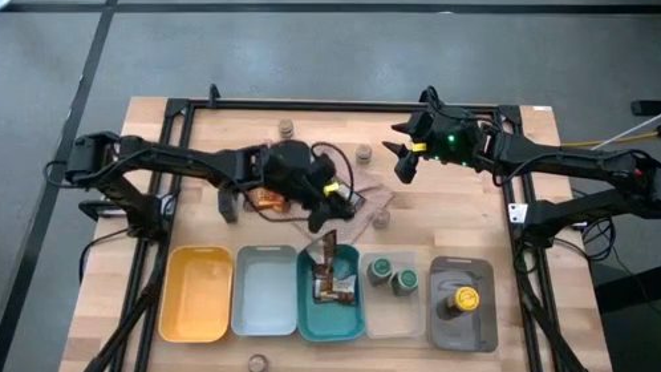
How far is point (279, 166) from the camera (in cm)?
74.4
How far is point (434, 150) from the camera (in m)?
0.83
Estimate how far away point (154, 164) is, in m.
0.70
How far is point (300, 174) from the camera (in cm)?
82.6
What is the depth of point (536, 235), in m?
0.92
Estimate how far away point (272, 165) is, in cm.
75.7
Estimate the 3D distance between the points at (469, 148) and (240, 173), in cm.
41.6
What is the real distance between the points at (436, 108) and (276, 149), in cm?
35.4
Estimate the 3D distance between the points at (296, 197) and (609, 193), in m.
0.58
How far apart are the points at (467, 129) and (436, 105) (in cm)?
15.5
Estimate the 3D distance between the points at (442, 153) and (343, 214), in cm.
23.0
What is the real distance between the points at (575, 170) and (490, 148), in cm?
14.2
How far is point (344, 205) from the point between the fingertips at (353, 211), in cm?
2.5
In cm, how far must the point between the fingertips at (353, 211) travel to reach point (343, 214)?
3.9
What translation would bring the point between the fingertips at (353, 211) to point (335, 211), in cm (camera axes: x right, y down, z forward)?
-3.9, -0.3, -3.8
